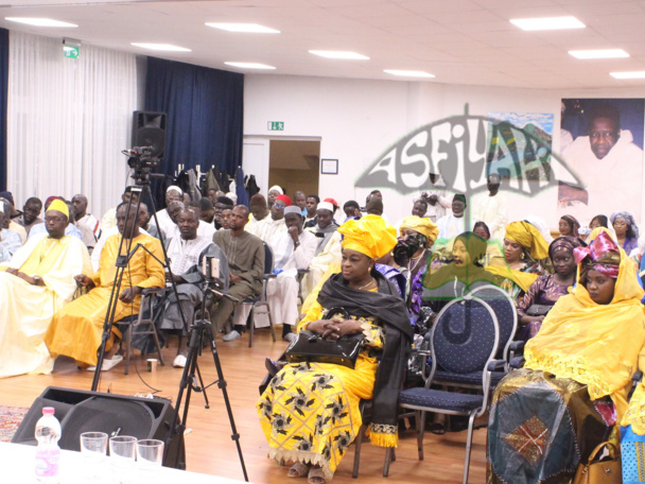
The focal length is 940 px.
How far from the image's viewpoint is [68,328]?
7501mm

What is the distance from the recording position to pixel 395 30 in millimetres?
9970

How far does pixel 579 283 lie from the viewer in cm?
499

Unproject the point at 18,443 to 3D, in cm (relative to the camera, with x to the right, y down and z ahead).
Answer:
(-102, 67, 312)

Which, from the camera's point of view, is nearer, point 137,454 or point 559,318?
point 137,454

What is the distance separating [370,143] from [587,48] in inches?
212

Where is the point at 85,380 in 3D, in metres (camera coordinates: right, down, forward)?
(-1.84, 1.07, 7.23)

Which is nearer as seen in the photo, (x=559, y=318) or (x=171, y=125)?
(x=559, y=318)

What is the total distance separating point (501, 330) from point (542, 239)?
129 cm

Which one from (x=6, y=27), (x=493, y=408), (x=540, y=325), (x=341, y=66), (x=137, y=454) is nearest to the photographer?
(x=137, y=454)

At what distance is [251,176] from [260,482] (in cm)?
1076

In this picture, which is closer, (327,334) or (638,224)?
(327,334)

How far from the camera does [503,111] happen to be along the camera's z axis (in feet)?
50.6

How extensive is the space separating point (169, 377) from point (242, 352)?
1.28 meters

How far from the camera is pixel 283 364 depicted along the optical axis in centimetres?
522

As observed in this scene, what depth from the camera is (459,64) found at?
1235 cm

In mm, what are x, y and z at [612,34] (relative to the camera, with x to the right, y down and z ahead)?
(2957, -2111, 9648)

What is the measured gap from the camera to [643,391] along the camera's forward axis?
4.57m

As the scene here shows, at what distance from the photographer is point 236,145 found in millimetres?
15957

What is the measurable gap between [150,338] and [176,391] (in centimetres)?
124

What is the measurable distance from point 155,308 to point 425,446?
3.08 meters

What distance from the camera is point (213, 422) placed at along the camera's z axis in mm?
6043

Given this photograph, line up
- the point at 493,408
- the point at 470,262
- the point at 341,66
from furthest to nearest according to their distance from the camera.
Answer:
the point at 341,66 > the point at 470,262 > the point at 493,408
